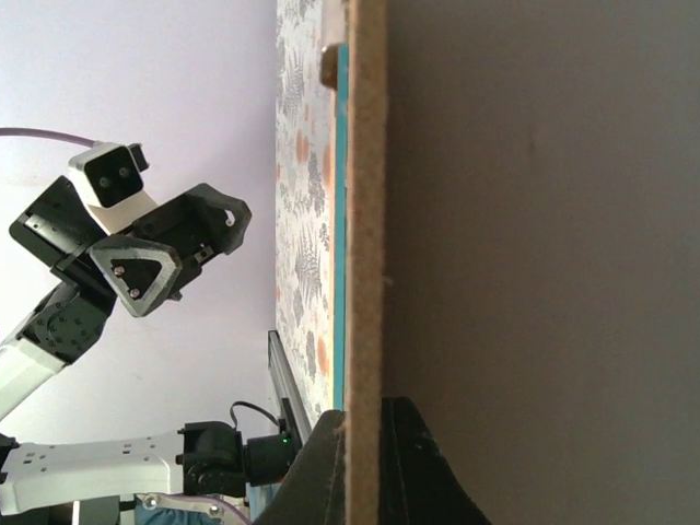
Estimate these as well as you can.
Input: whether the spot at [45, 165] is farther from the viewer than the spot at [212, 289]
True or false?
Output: false
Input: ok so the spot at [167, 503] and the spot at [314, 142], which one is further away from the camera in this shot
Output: spot at [167, 503]
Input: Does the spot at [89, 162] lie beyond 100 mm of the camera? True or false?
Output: true
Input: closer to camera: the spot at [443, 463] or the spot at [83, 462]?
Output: spot at [443, 463]
